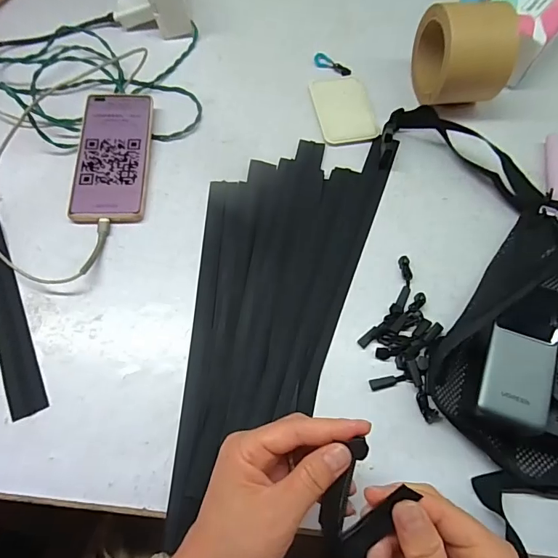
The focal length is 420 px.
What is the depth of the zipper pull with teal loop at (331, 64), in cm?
55.6
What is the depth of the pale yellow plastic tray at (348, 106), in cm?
51.9
